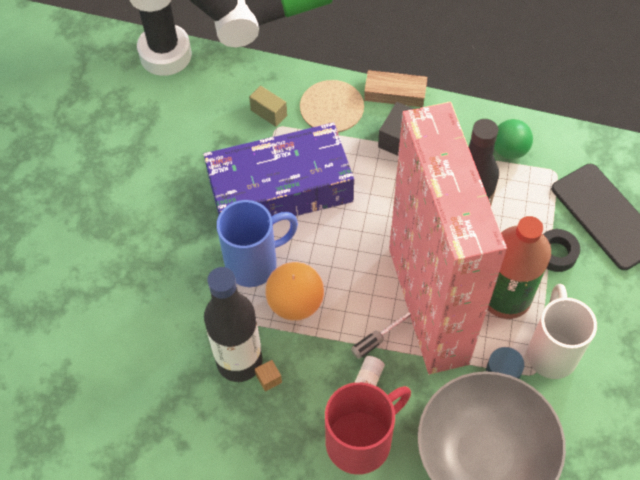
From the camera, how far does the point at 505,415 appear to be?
1210mm

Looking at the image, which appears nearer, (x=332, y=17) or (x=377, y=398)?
(x=377, y=398)

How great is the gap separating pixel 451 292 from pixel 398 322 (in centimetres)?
23.6

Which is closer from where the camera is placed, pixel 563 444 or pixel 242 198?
pixel 563 444

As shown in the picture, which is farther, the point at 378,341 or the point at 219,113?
the point at 219,113

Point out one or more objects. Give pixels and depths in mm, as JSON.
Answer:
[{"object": "ball", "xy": [513, 139], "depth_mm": 1359}, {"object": "cylinder", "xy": [506, 362], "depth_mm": 1224}]

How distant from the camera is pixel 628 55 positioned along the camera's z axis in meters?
2.644

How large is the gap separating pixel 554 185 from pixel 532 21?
1459 mm

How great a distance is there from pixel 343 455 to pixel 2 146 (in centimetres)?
69.2

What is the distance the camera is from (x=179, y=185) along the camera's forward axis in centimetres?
139.1

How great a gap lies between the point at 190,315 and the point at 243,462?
8.37 inches

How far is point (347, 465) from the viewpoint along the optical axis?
1.160 m

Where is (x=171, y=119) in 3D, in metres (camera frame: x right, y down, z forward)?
(-0.220, -0.179, 1.448)

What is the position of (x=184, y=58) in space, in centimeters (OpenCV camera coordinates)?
(-20.5, -27.4, 147.5)

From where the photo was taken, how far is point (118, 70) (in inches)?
58.84

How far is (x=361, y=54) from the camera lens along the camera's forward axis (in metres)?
2.657

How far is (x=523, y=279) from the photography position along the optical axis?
1181 millimetres

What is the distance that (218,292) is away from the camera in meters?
1.053
